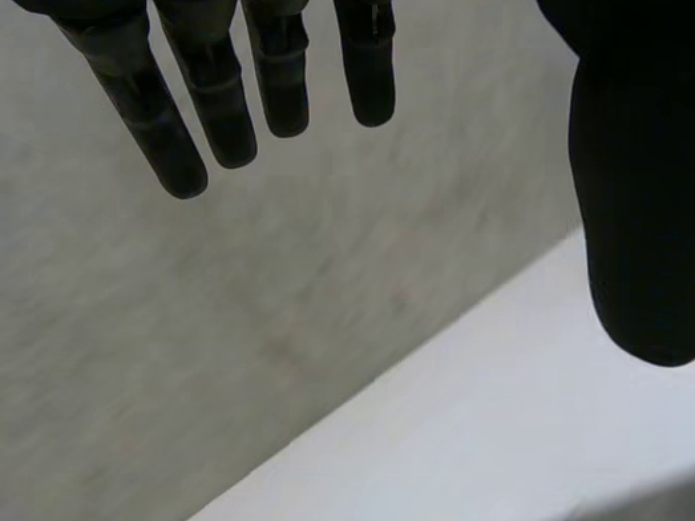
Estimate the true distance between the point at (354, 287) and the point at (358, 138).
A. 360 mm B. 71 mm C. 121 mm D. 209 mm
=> D.
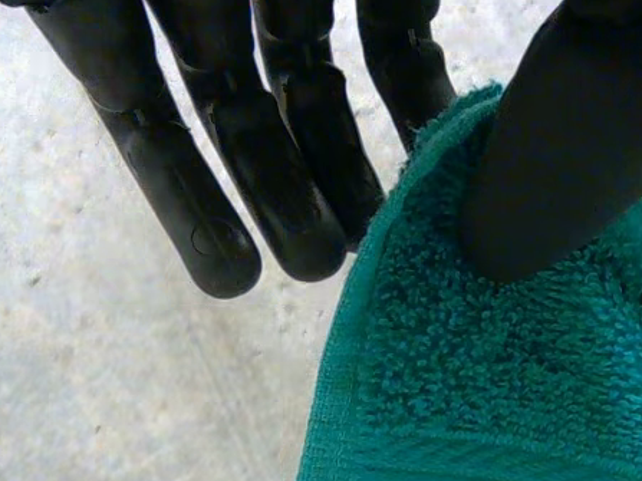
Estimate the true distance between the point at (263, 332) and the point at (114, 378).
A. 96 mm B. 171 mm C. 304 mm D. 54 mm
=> B.
